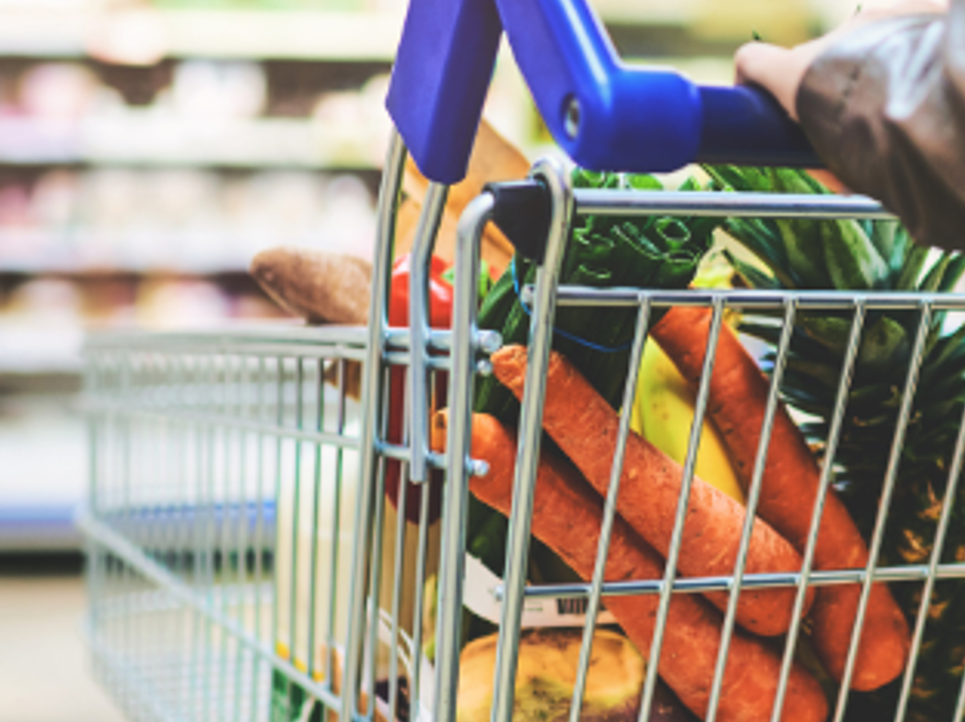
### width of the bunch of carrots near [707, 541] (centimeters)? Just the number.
11.5

